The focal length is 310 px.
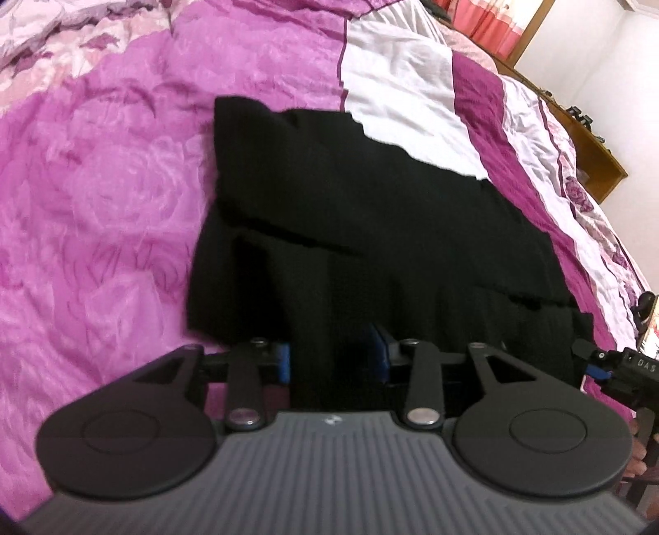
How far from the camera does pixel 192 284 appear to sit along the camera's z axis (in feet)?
0.512

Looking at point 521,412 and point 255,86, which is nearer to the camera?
point 521,412

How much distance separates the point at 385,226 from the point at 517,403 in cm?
20.5

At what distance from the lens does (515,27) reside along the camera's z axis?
1.754 metres

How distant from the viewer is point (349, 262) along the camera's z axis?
0.205 metres

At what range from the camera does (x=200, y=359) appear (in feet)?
0.283

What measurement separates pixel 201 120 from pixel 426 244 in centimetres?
24.9

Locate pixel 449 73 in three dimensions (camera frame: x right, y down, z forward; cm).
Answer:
(28.6, -44.5, 62.4)

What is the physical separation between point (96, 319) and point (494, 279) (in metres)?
0.319

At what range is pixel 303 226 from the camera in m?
0.203

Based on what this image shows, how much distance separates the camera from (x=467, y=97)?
2.020 ft

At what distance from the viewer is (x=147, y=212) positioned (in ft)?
0.571

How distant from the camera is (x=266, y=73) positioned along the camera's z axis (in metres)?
0.408

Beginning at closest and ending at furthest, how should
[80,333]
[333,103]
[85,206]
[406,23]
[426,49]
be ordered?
[80,333], [85,206], [333,103], [426,49], [406,23]

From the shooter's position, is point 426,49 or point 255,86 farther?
point 426,49

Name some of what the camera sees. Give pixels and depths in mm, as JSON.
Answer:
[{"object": "black garment", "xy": [370, 214], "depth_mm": 255}, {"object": "quilt", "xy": [102, 185], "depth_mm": 169}, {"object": "white panel", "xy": [403, 94], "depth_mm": 579}]

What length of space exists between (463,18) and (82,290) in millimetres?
2790

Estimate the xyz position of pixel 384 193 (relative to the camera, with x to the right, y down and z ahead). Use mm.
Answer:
(49, -59, 291)
